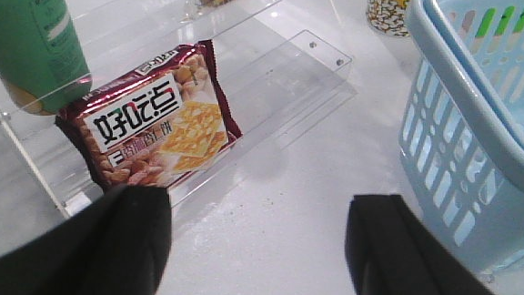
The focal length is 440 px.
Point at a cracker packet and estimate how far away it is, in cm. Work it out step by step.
Pixel: (155, 126)
Edges: (87, 163), (221, 90)
Apparent span = sqrt((221 - 87)^2 + (163 - 90)^2) = 153 px
Physical span ≈ 13.7 cm
Depth = focal length * physical span / apparent span = 440 * 13.7 / 153 = 39.4 cm
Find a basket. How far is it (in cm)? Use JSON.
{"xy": [478, 135], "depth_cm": 28.0}
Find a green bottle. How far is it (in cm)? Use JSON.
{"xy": [24, 25], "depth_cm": 30.7}
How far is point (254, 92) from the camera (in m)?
0.539
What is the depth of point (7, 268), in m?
0.076
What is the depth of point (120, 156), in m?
0.371
